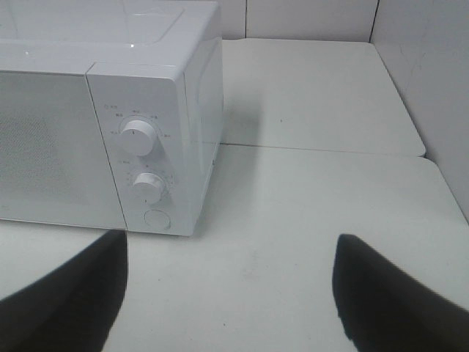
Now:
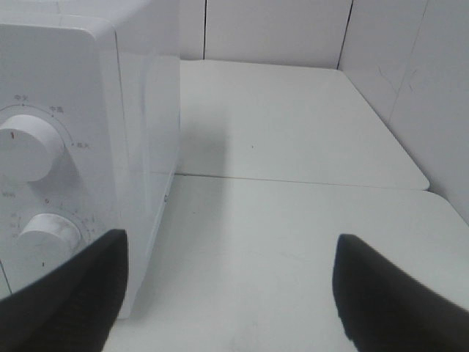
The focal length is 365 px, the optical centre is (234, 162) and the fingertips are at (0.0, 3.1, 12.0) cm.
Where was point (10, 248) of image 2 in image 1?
[126, 191]
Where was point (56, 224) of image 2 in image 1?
[152, 179]
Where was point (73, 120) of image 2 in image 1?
[162, 122]
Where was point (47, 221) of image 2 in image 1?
[147, 177]
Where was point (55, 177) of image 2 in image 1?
[152, 153]
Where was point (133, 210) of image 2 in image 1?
[193, 171]
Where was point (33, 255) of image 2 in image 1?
[139, 195]
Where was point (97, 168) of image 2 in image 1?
[174, 147]
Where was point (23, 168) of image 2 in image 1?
[137, 149]
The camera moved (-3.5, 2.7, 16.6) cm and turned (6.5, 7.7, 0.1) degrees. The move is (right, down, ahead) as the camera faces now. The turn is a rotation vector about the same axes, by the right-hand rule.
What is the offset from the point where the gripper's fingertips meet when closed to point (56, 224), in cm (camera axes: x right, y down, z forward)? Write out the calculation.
Same point in image 1: (152, 179)
Lens distortion: small
Corrected for the turn = (152, 179) rotated by (-6.5, -7.7, -0.1) degrees = (97, 223)
Disparity in x = 97 - 56 = 41 px
Pixels from centre = 97 - 234 = -137 px
Depth = (focal length * move right - pixels from centre * move ahead) / disparity = (365 * (-3.5) - (-137) * 16.6) / 41 = (-1277.5 - (-2274.2)) / 41 = 996.7 / 41 = 24.3 cm
Right of the camera ~ -11.7 cm
Down from the camera ~ 4.0 cm
Offset = (right, down, depth) - fingertips = (-11.7, 4.0, 24.3) - (0.0, 3.1, 12.0) = (-11.7, 0.9, 12.3) cm
Between the fingers? no
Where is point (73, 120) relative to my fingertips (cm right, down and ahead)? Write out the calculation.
Same point in image 1: (162, 122)
Lens distortion: small
Corrected for the turn = (162, 122) rotated by (-6.5, -7.7, -0.1) degrees = (110, 163)
Disparity in y = 163 - 120 = 43 px
Pixels from centre = 163 - 162 = 1 px
Depth = (focal length * move down - pixels from centre * move ahead) / disparity = (365 * 2.7 - 1 * 16.6) / 43 = (985.5 - 16.6) / 43 = 968.9 / 43 = 22.5 cm
Right of the camera = (x - centre x) * depth / focal length = (73 - 234) * 22.5 / 365 = -9.9 cm
Down from the camera = (y - centre y) * depth / focal length = (120 - 162) * 22.5 / 365 = -2.6 cm
Offset = (right, down, depth) - fingertips = (-9.9, -2.6, 22.5) - (0.0, 3.1, 12.0) = (-9.9, -5.7, 10.5) cm
Between the fingers? no
